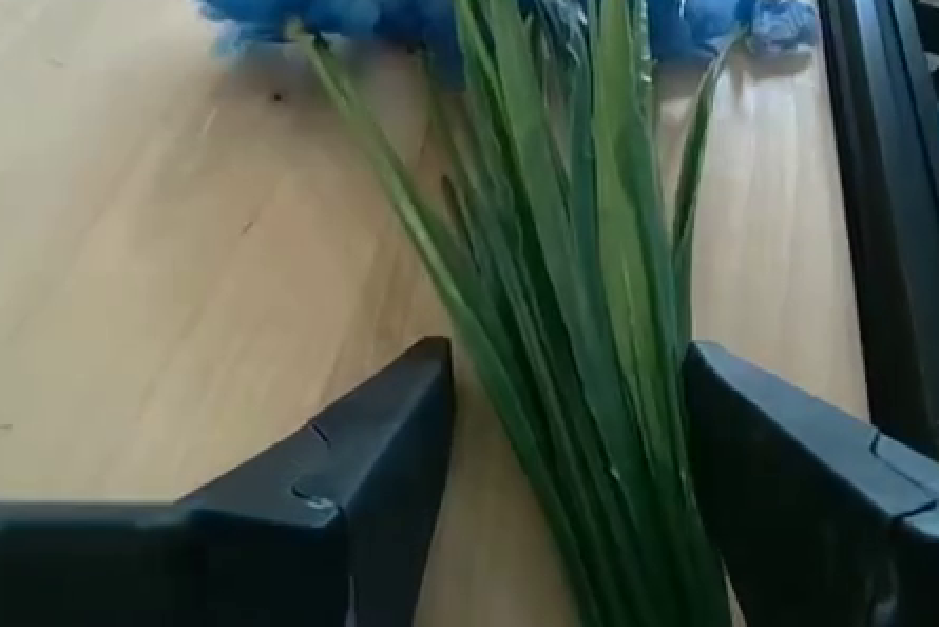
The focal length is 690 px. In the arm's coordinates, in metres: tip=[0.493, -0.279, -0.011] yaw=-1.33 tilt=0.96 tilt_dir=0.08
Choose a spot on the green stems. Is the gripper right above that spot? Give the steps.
Green stems: pixel (572, 438)
Going straight down, the gripper lands at: (546, 373)
Gap right in the image: about 0.001 m
Gap up in the image: about -0.014 m
Image right, in the arm's axes = (cos(yaw), sin(yaw)) = (cos(-1.33), sin(-1.33)) = (0.238, -0.971)
Image up, in the arm's axes = (-sin(yaw), cos(yaw)) = (0.971, 0.238)
Move = gap right * image right + gap up * image up = 0.001 * (0.238, -0.971) + (-0.014) * (0.971, 0.238) = (-0.013, -0.004) m
New position = tip + move = (0.493, -0.279) + (-0.013, -0.004) = (0.480, -0.283) m
Length of the move = sqrt((-0.013)^2 + (-0.004)^2) = 0.014 m
Lined up (within 0.02 m)? 0.014 < 0.02, so yes
